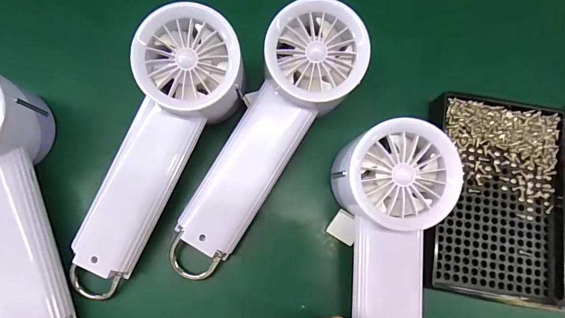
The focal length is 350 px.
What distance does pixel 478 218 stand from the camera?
9.78 inches

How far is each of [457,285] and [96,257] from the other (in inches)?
9.23

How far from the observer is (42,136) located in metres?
0.239

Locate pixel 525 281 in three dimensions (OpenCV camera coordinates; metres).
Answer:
(0.163, 0.082, 0.240)

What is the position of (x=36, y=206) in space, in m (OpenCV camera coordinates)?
(-0.157, 0.031, 0.221)

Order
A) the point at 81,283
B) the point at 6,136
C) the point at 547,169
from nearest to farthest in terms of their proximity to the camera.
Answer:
the point at 6,136 < the point at 81,283 < the point at 547,169

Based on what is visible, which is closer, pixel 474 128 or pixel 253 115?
pixel 253 115

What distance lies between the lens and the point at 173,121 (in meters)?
0.223

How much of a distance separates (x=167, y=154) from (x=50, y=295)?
112 mm

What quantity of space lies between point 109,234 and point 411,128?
193mm

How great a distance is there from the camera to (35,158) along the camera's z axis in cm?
23.7

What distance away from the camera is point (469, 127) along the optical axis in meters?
0.259

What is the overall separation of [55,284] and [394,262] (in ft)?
0.691

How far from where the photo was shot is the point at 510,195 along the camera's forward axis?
253 mm

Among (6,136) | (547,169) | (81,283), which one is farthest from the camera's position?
(547,169)

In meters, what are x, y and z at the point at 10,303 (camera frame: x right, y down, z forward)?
(-0.164, 0.087, 0.206)

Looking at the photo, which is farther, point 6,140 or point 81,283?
point 81,283

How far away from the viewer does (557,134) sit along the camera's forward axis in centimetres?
25.9

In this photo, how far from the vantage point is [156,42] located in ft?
0.701

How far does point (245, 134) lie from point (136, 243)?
0.098 meters

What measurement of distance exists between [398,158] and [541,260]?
134 mm

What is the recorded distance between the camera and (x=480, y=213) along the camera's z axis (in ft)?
0.818
